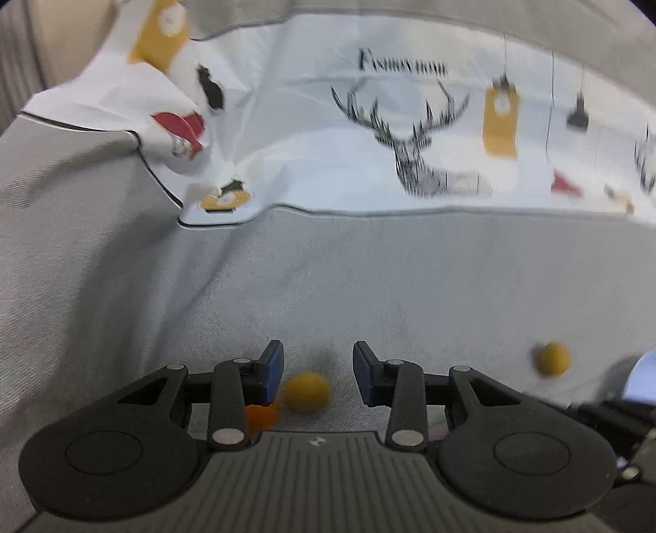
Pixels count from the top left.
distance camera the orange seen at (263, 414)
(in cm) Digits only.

16.1

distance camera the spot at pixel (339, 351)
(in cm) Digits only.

21.7

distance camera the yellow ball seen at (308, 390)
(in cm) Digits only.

17.9

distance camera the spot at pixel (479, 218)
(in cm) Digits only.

30.3

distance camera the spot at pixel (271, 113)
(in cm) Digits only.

35.5

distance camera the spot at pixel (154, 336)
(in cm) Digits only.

22.9

